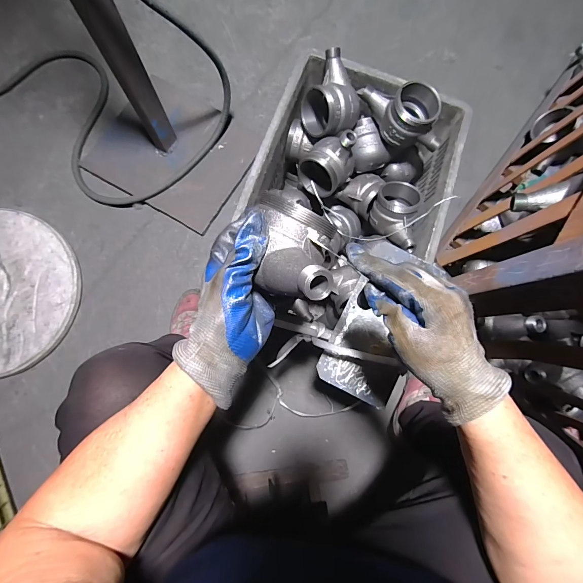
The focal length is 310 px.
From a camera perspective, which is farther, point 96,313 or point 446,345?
point 96,313

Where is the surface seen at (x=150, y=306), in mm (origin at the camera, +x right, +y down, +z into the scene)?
(-339, 36, 757)

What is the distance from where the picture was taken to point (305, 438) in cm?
71.2

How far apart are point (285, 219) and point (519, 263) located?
277 mm

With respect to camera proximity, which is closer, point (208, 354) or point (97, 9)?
point (208, 354)

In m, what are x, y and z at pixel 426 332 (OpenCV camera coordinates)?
(0.103, 0.032, 0.241)

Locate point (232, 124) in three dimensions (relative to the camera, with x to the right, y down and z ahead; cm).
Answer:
(-14.8, -41.7, 78.6)

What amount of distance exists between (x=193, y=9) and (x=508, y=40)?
2.805 ft

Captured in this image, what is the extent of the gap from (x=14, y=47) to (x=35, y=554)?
3.701 feet

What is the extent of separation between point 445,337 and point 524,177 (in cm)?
66.6

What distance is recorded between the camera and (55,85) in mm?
792

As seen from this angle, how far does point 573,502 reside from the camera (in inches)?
9.49

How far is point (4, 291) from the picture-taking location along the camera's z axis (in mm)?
689

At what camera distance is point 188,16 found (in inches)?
32.49

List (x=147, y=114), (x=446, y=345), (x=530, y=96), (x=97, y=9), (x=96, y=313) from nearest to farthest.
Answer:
(x=446, y=345) → (x=97, y=9) → (x=147, y=114) → (x=96, y=313) → (x=530, y=96)

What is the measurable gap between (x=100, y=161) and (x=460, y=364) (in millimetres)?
882

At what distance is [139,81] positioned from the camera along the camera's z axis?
0.572m

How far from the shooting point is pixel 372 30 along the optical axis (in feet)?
2.834

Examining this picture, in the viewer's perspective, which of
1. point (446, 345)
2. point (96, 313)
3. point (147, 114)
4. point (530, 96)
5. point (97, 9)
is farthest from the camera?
point (530, 96)

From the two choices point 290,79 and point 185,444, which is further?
point 290,79

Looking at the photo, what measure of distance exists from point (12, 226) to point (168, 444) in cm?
76.1

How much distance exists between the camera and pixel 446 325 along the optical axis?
0.771 feet

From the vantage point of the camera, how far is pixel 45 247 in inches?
28.28
